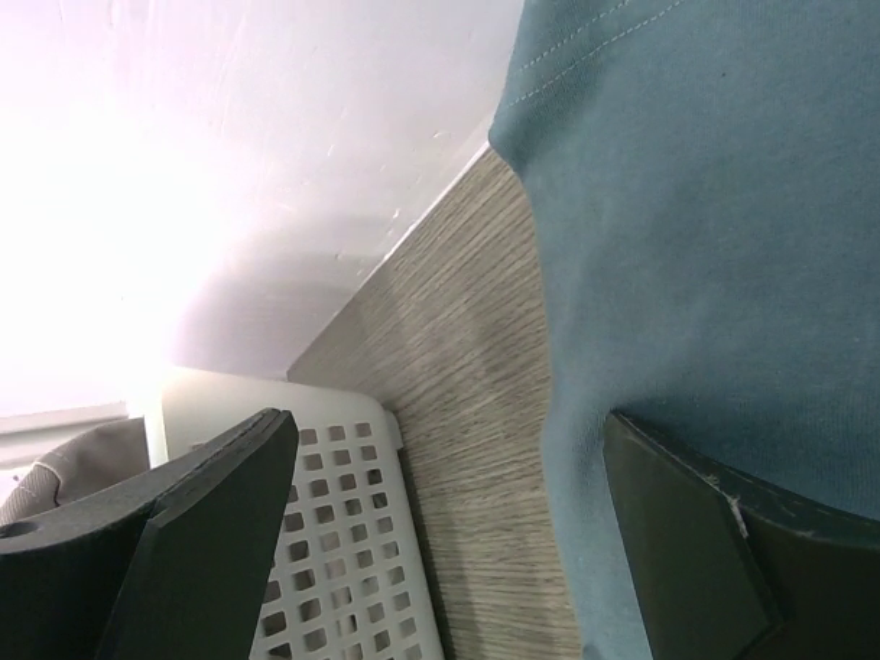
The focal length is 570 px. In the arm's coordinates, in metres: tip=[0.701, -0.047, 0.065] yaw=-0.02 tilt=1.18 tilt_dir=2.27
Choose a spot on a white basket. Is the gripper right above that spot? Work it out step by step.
White basket: pixel (344, 627)
Spot straight below the gripper: (555, 403)
Gap right in the picture: about -0.067 m
Gap up in the picture: about -0.092 m
Picture right, in the arm's axes = (cos(yaw), sin(yaw)) = (cos(-0.02), sin(-0.02)) = (1.000, -0.020)
Picture up, in the arm's axes = (-sin(yaw), cos(yaw)) = (0.020, 1.000)
Move = gap right * picture right + gap up * picture up = -0.067 * (1.000, -0.020) + (-0.092) * (0.020, 1.000) = (-0.069, -0.091) m
Target = tip + move = (0.701, -0.047) + (-0.069, -0.091) = (0.632, -0.138) m
Length of the move = sqrt((-0.069)^2 + (-0.091)^2) = 0.114 m
Lined up (within 0.02 m)? 0.114 >= 0.02, so no
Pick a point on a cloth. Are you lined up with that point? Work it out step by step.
Cloth: pixel (717, 155)
Spot straight below the gripper: (555, 403)
Gap right in the picture: about 0.049 m
Gap up in the picture: about 0.063 m
Picture right, in the arm's axes = (cos(yaw), sin(yaw)) = (cos(-0.02), sin(-0.02)) = (1.000, -0.020)
Picture up, in the arm's axes = (-sin(yaw), cos(yaw)) = (0.020, 1.000)
Move = gap right * picture right + gap up * picture up = 0.049 * (1.000, -0.020) + 0.063 * (0.020, 1.000) = (0.050, 0.062) m
Target = tip + move = (0.701, -0.047) + (0.050, 0.062) = (0.751, 0.015) m
Length of the move = sqrt(0.050^2 + 0.062^2) = 0.080 m
Lined up (within 0.02 m)? 0.080 >= 0.02, so no
